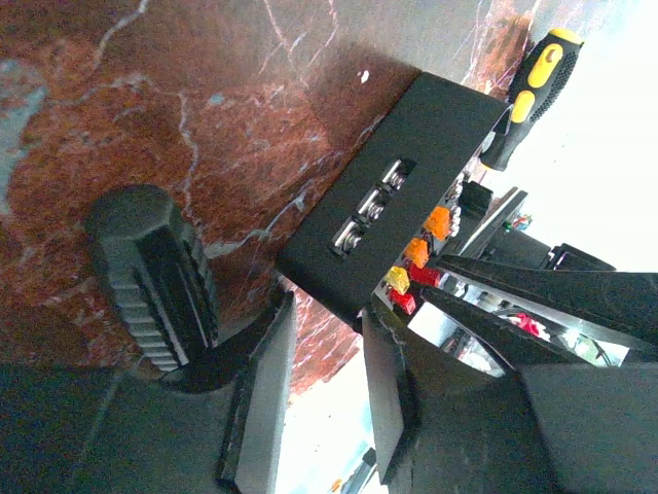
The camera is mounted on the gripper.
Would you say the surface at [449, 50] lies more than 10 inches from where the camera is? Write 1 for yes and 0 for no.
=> 0
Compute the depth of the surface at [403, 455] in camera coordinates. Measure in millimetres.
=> Maybe 73 millimetres.
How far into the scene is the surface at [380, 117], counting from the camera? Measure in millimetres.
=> The depth is 134 millimetres.
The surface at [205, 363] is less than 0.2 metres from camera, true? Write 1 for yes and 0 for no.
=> 1
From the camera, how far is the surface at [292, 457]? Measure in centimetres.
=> Depth: 29.3 centimetres.
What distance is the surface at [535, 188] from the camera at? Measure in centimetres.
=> The camera is 65.3 centimetres from the surface at [535, 188].
